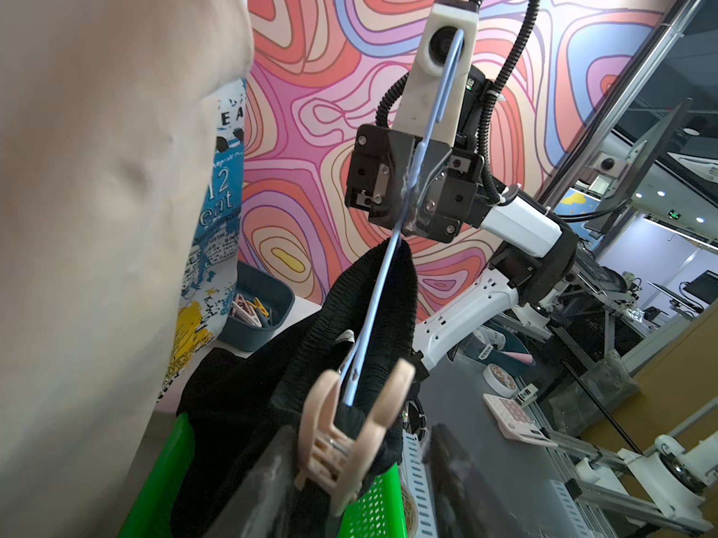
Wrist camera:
Along the camera's viewing axis, the blue bin @ column 256, row 302 is 0.650 meters out.
As far as I can tell, pixel column 475, row 528 is 0.060 meters from the camera.
The depth of pixel column 20, row 170 is 0.082 meters.
The picture puts pixel column 289, row 290 at a depth of 0.651 meters.
Pixel column 459, row 476 sits 0.071 meters from the camera.
The distance from the camera to pixel column 145, row 300 comes out to 0.139 meters.
The camera depth at pixel column 429, row 128 is 0.215 meters.
